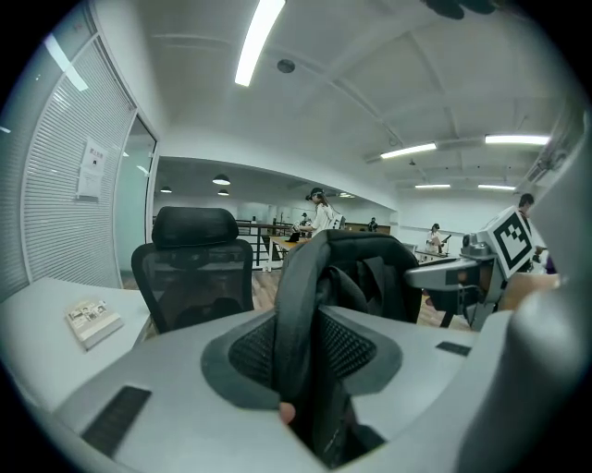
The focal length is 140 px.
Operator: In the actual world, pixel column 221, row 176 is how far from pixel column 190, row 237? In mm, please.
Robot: 3845
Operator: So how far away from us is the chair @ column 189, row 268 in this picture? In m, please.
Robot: 0.484
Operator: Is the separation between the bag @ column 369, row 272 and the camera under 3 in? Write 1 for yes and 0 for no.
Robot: 0
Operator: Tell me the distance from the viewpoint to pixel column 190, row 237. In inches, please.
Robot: 19.4
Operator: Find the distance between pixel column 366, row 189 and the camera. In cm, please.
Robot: 407.4
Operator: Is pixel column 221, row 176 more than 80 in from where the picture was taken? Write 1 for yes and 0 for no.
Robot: 1
